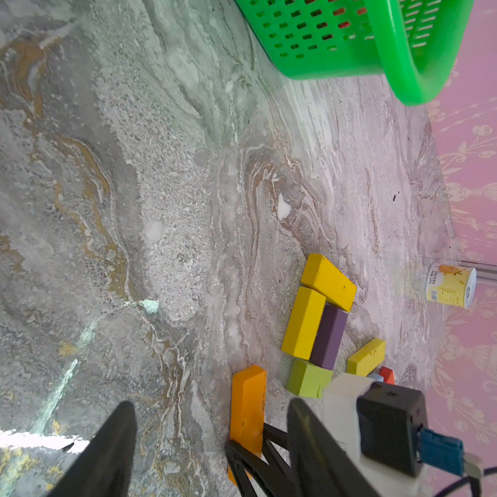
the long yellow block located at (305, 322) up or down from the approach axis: Down
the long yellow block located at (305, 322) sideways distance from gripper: Right by 3.4 inches
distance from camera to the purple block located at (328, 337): 12.0 inches
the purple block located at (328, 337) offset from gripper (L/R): Right by 4.9 inches
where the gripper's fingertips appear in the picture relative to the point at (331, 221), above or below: Below
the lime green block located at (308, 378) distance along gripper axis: 5.4 inches
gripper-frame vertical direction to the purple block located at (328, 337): Down
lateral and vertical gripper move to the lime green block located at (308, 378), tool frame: Right by 3.8 inches, down by 5.7 inches
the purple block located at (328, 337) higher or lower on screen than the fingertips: Higher
